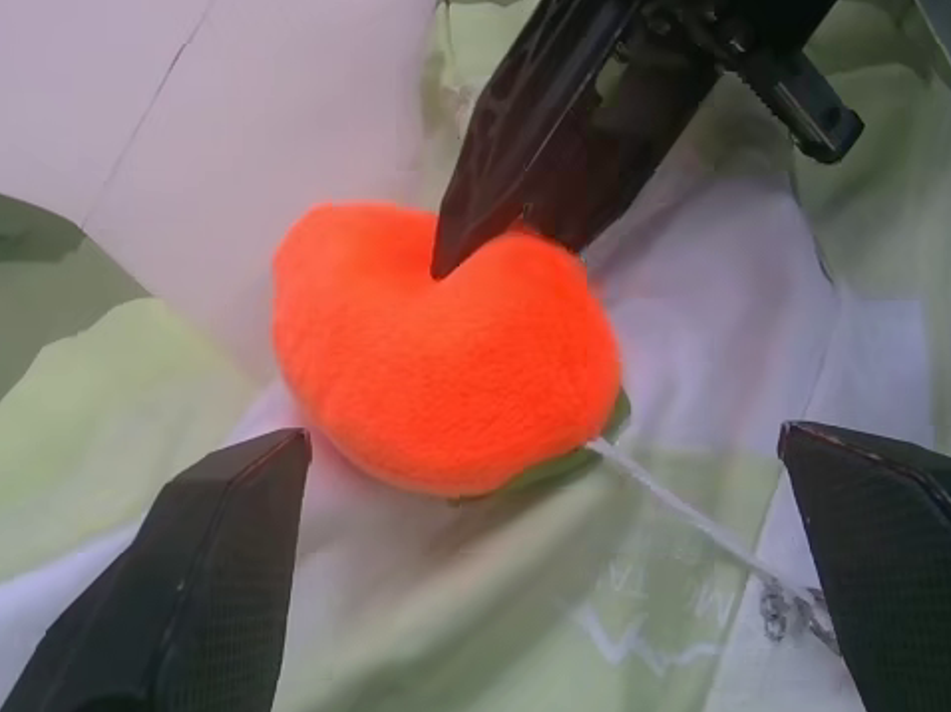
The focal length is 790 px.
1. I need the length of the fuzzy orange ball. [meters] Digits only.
0.075
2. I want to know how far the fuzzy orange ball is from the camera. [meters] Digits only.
0.156
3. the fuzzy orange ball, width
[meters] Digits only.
0.048
